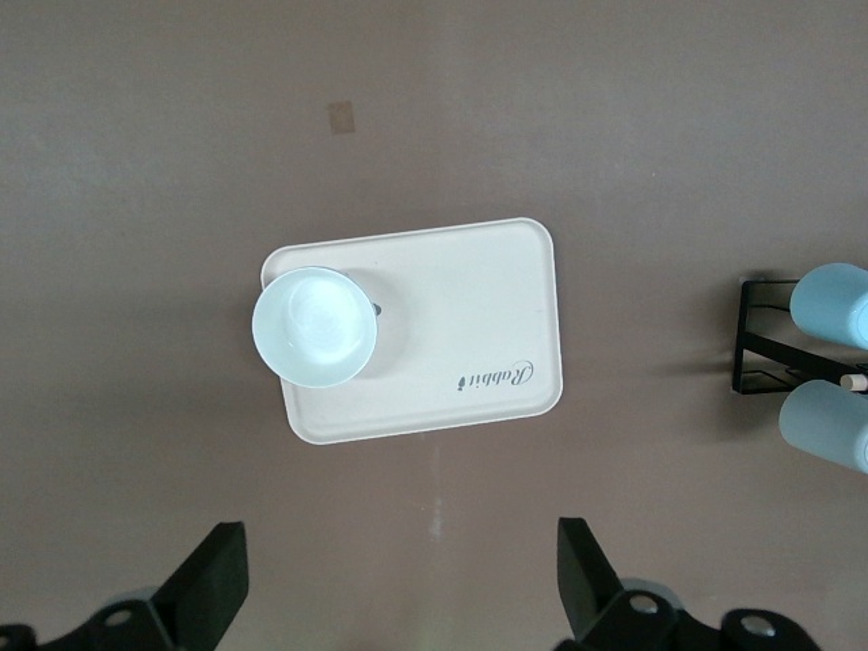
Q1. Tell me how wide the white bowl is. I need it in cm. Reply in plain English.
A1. About 12.0cm across.

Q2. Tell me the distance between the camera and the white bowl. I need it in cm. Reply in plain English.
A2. Somewhere near 54.7cm.

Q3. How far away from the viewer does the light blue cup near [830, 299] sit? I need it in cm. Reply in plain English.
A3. Roughly 47.2cm from the viewpoint.

